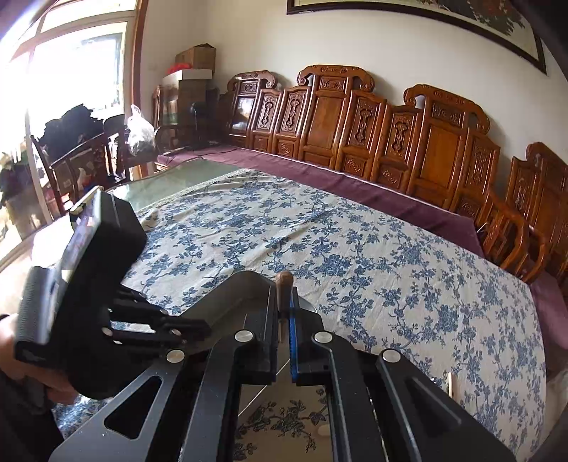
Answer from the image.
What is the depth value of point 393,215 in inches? Along the camera's viewing axis, point 393,215 is 30.7 inches out.
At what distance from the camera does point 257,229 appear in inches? Point 257,229 lies at roughly 17.9 inches from the camera.
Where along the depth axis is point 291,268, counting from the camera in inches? The estimated depth of point 291,268 from the camera is 14.2 inches.
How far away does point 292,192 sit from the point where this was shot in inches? From the viewpoint of this photo, point 292,192 is 24.3 inches away.
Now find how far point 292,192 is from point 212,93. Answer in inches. A straight line from point 212,93 to point 292,192 would be 67.1 inches long.
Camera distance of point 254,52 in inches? The distance between the lens and point 254,52 is 49.9 inches.
